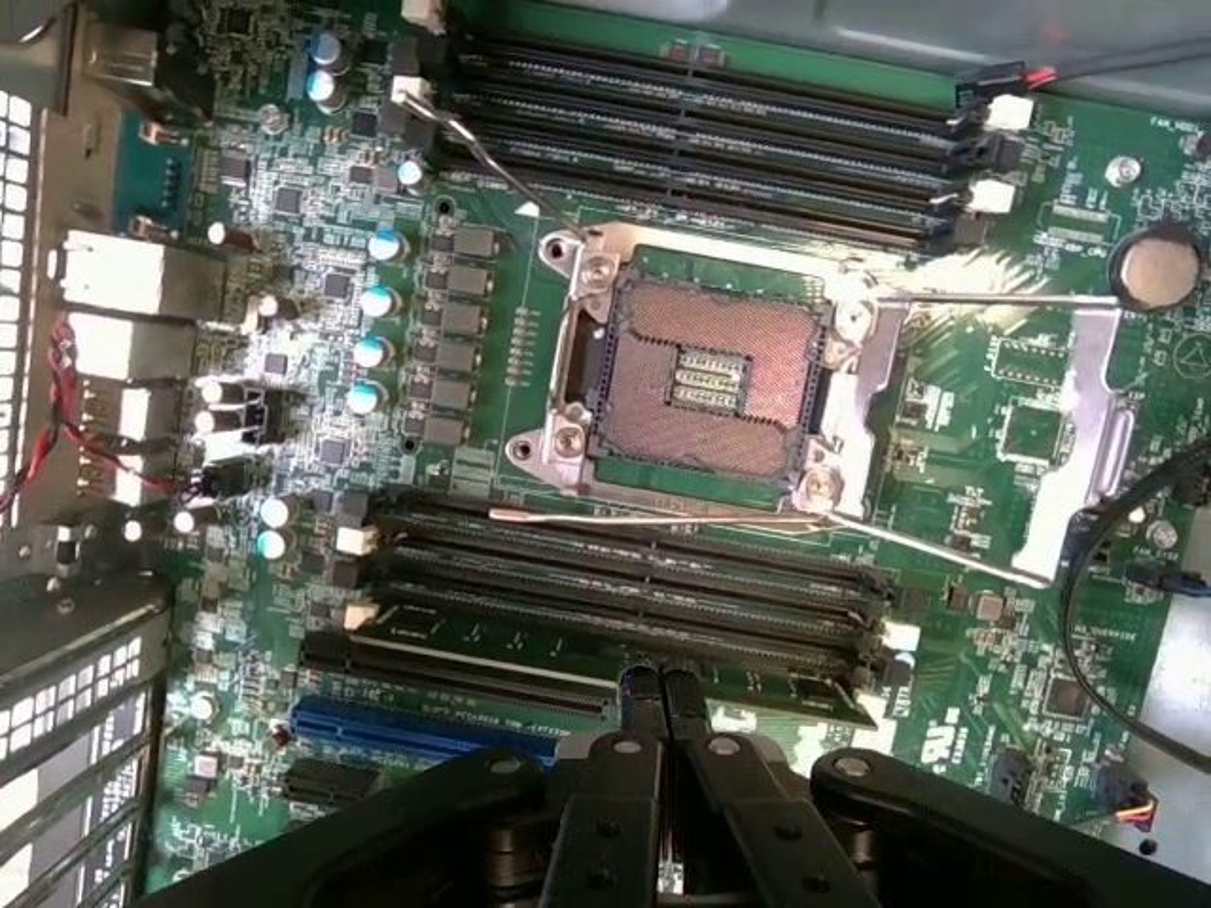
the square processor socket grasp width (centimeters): 5.8
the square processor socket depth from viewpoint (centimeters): 20.6
